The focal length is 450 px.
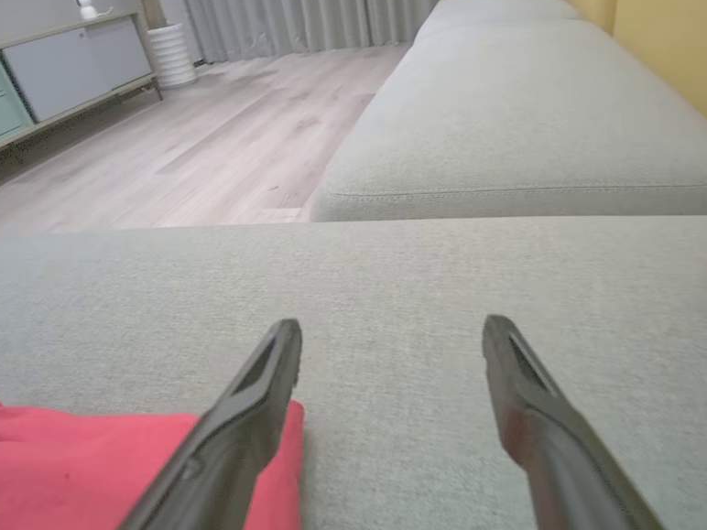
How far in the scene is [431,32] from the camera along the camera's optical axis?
1541 millimetres

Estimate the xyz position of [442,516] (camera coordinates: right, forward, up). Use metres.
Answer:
(0.038, 0.183, -0.108)

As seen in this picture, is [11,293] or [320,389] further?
[11,293]

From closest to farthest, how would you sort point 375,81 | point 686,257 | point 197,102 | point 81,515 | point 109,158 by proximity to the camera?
point 81,515 < point 686,257 < point 109,158 < point 375,81 < point 197,102

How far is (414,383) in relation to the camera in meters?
0.241

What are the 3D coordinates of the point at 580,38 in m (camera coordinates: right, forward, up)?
(0.514, 1.014, 0.514)

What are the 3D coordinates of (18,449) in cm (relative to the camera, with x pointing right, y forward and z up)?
(-14.1, 19.1, -7.8)

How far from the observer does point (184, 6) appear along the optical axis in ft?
12.325

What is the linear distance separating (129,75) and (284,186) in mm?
1788

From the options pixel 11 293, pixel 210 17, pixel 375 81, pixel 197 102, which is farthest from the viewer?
pixel 210 17

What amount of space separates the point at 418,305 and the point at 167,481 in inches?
9.50

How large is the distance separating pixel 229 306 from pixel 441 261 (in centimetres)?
16.1

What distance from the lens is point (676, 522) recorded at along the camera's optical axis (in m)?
0.164

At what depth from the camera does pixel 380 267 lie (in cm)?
34.8

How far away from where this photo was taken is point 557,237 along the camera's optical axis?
359 mm

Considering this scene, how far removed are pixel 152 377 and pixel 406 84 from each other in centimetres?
78.4

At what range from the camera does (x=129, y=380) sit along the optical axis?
286 mm

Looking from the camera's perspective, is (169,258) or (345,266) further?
(169,258)

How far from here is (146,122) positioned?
101.56 inches

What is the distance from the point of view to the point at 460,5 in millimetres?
1857

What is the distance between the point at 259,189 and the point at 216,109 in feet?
4.151

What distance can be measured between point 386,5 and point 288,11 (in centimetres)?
76.3

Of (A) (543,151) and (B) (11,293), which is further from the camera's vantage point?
(A) (543,151)
